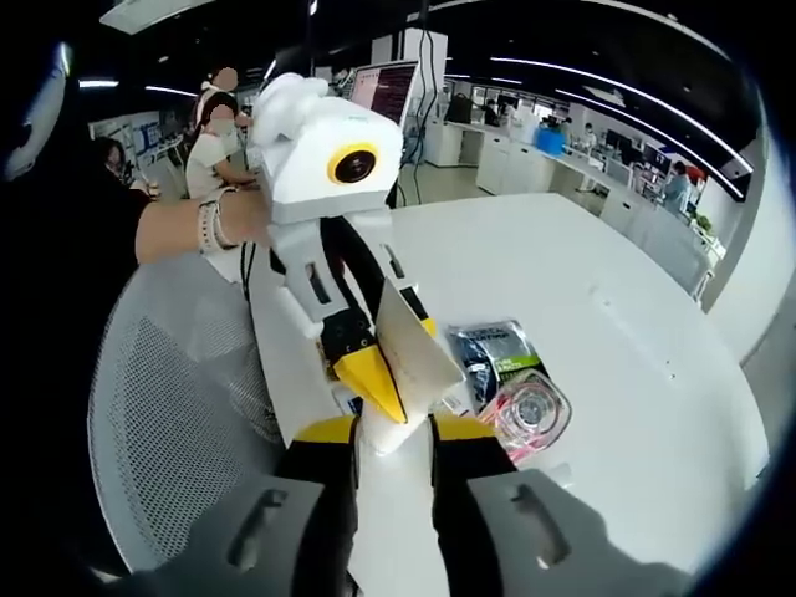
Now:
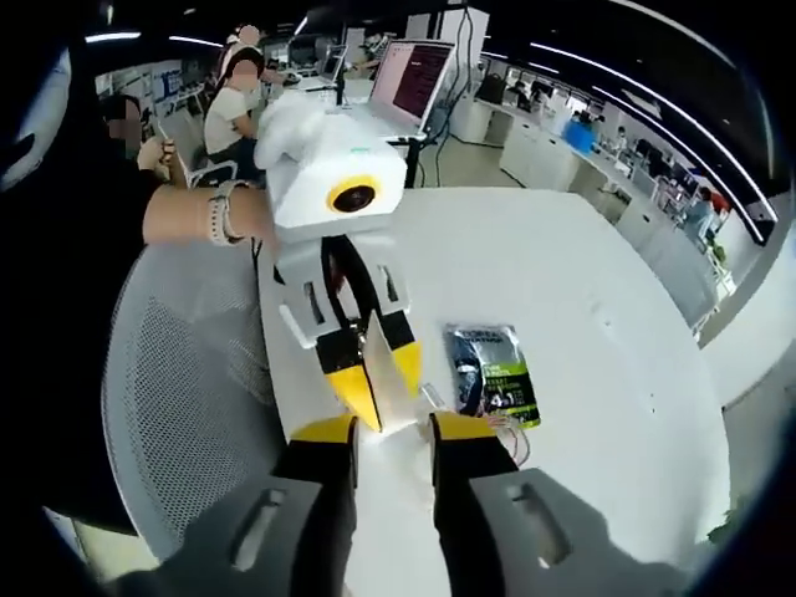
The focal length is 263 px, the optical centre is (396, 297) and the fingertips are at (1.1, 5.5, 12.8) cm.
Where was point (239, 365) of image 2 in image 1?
[240, 402]
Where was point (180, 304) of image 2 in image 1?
[175, 327]
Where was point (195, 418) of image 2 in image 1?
[192, 449]
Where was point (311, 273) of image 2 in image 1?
[312, 252]
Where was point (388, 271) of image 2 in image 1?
[391, 250]
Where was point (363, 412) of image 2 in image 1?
[380, 396]
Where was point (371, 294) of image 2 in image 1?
[376, 273]
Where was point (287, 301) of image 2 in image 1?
[288, 284]
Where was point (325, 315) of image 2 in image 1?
[330, 294]
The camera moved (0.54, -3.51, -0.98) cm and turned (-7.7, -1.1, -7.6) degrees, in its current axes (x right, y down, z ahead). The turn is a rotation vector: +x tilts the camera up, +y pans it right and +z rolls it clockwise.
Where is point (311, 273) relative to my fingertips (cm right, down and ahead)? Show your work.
Match in image 1: (312, 252)
Lens distortion: small
With the camera's turn undone = (312, 252) rotated by (7.7, 1.1, 7.6) degrees = (324, 204)
Parallax in y = 204 - 273 = -69 px
Pixels from centre = 204 - 297 = -93 px
Depth = (focal length * move down - pixels from centre * move ahead) / parallax = (263 * (-3.51) - (-93) * (-0.98)) / (-69) = (-923.13 - 91.14) / (-69) = -1014.27 / (-69) = 14.7 cm
Right of the camera ~ -4.9 cm
Down from the camera ~ -1.4 cm
Offset = (right, down, depth) - fingertips = (-4.9, -1.4, 14.7) - (1.1, 5.5, 12.8) = (-6.0, -6.9, 1.9) cm
Between the fingers? no
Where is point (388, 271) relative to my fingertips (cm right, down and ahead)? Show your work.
Match in image 1: (391, 250)
Lens distortion: small
With the camera's turn undone = (391, 250) rotated by (7.7, 1.1, 7.6) degrees = (405, 213)
Parallax in y = 213 - 271 = -58 px
Pixels from centre = 213 - 297 = -84 px
Depth = (focal length * move down - pixels from centre * move ahead) / parallax = (263 * (-3.51) - (-84) * (-0.98)) / (-58) = (-923.13 - 82.32) / (-58) = -1005.45 / (-58) = 17.3 cm
Right of the camera = (x - centre x) * depth / focal length = (388 - 396) * 17.3 / 263 = -0.5 cm
Down from the camera = (y - centre y) * depth / focal length = (271 - 297) * 17.3 / 263 = -1.7 cm
Offset = (right, down, depth) - fingertips = (-0.5, -1.7, 17.3) - (1.1, 5.5, 12.8) = (-1.6, -7.2, 4.5) cm
Between the fingers? no
